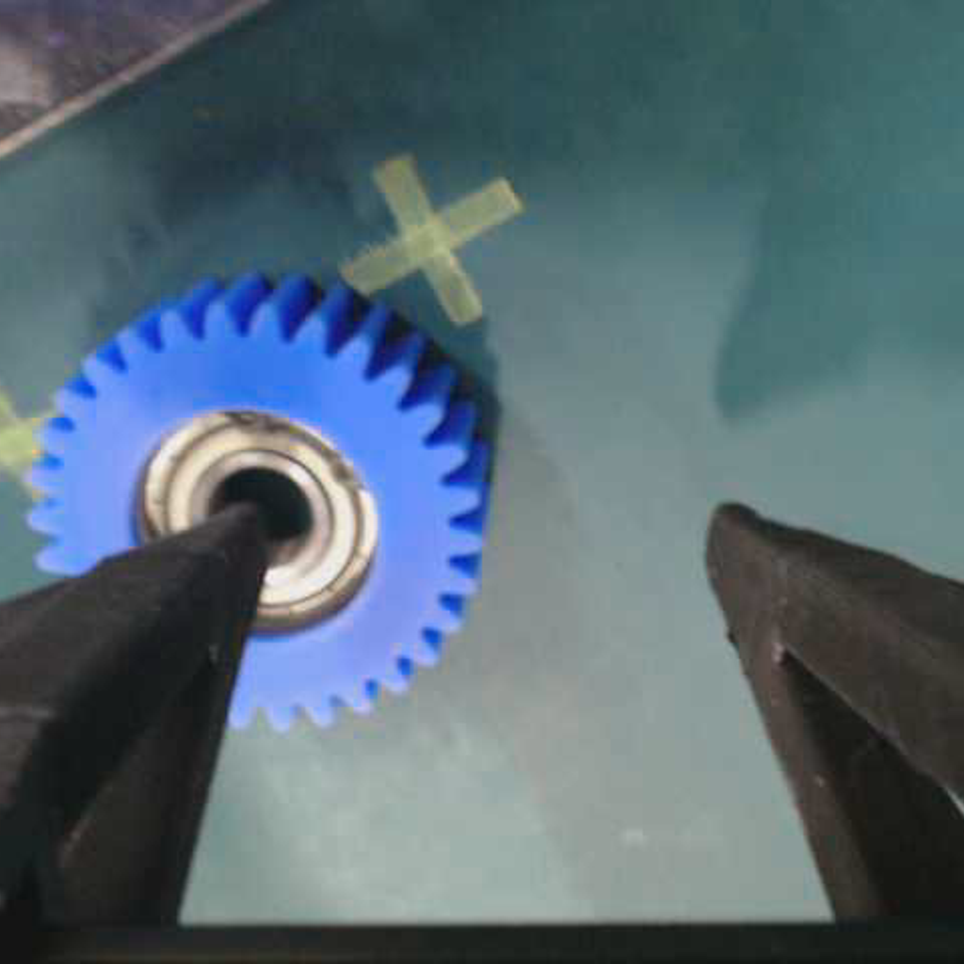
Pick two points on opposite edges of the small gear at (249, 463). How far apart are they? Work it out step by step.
Real size ≈ 6.1 cm
Edges: (104, 344), (453, 631)
Size in the image = √((453 − 104)² + (631 − 344)²) = 452 px
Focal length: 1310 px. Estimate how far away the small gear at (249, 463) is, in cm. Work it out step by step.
Distance from the camera = focal length × real size ÷ size in the image = 1310 × 6.1 ÷ 452 = 17.7 cm
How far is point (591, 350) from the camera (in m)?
0.18
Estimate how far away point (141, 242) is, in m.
0.18
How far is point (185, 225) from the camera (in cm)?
18.1
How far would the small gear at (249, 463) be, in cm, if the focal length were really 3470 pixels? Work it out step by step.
Distance from the camera = focal length × real size ÷ size in the image = 3470 × 6.1 ÷ 452 = 46.8 cm
